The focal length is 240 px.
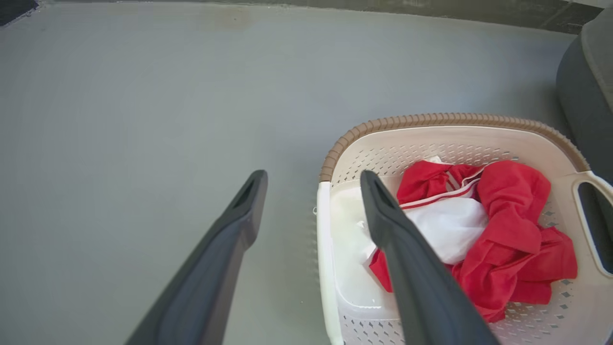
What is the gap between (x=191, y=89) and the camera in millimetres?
355

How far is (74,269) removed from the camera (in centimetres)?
26.6

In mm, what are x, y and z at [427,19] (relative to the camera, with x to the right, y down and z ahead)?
(247, -291, 459)

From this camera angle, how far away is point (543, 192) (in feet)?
0.78

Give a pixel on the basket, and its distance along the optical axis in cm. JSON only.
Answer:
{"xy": [430, 119], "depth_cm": 22.2}

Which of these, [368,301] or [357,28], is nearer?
[368,301]

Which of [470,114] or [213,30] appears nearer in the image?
[470,114]

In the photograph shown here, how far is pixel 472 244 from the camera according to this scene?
23.6cm

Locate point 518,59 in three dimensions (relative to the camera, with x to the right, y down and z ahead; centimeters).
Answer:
(43.8, -21.6, 45.7)

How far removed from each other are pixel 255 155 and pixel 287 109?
0.09m

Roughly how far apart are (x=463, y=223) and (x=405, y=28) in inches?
15.01

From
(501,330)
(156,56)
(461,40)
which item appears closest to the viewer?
(501,330)

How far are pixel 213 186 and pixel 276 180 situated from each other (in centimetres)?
8.4

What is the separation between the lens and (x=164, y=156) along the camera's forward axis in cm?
32.0

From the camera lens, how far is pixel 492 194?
0.24 meters

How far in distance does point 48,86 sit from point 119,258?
0.29 m

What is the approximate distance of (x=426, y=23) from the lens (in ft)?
1.49

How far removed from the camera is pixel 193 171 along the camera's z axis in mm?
319
